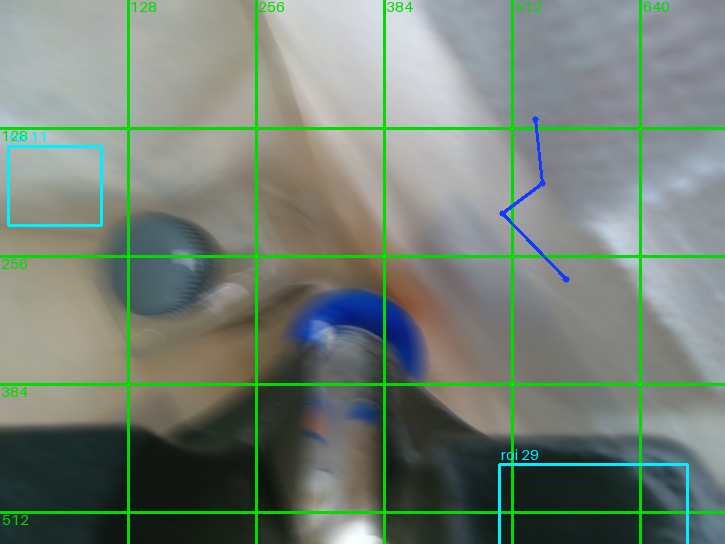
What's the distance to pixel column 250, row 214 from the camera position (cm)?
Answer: 15.9
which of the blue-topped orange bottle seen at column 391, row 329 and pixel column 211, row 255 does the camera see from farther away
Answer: blue-topped orange bottle seen at column 391, row 329
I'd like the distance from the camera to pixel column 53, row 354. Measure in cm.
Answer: 14.1
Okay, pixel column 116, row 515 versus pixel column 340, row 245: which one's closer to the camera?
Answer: pixel column 116, row 515
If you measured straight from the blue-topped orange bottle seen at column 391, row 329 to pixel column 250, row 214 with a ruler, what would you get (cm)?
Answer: 7.0
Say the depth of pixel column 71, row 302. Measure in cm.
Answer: 15.7
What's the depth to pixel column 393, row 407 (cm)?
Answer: 8.8
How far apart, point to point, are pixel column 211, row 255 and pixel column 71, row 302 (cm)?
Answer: 5.5
